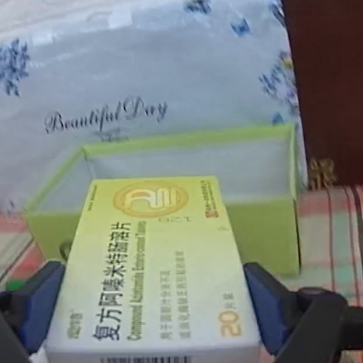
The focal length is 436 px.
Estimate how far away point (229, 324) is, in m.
0.106
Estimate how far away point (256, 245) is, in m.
0.378
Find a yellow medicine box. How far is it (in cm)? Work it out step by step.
Pixel: (158, 271)
Endpoints: (61, 285), (245, 279)
Span in pixels = sqrt((245 - 61)^2 + (285 - 279)^2) = 184 px
Physical span ≈ 5.3 cm
Distance from the camera = focal length * physical span / span in pixels = 436 * 5.3 / 184 = 12.6 cm
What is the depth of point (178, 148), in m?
0.531
